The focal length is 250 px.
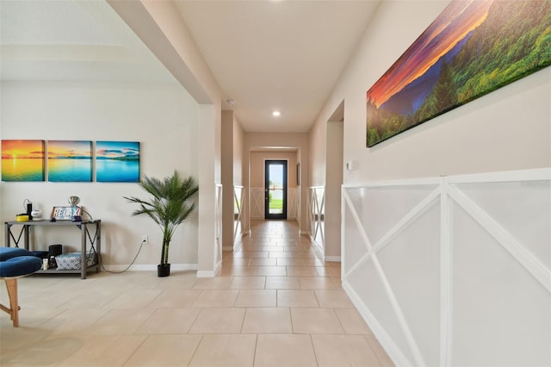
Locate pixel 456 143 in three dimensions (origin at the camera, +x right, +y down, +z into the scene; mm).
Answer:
(839, -185, 1144)

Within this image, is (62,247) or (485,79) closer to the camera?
(485,79)

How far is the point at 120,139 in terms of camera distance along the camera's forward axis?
351 centimetres

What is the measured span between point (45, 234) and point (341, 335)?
13.2 feet

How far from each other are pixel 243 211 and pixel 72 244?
341cm

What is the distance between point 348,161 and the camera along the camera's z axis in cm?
281

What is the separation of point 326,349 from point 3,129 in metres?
4.81

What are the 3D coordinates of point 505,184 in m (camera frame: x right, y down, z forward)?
(0.81, 0.00, 0.87)

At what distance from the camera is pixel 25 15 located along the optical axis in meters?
2.32

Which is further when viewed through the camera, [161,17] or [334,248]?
[334,248]

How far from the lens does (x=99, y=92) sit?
3.48m

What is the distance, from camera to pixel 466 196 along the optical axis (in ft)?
3.45

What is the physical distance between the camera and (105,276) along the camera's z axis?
3275mm

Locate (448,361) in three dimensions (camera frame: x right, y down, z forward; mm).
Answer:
(811, 835, 1160)

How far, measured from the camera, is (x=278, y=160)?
9.19m

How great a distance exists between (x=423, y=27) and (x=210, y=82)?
8.02ft

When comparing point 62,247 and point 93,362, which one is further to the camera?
point 62,247

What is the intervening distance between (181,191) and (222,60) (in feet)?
5.65

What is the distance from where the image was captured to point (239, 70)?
10.2ft

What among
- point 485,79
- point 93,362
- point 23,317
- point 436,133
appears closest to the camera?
point 485,79

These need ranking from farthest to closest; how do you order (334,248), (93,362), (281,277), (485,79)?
(334,248)
(281,277)
(93,362)
(485,79)

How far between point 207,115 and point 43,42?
1.94 metres

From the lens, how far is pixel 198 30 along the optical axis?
232 centimetres
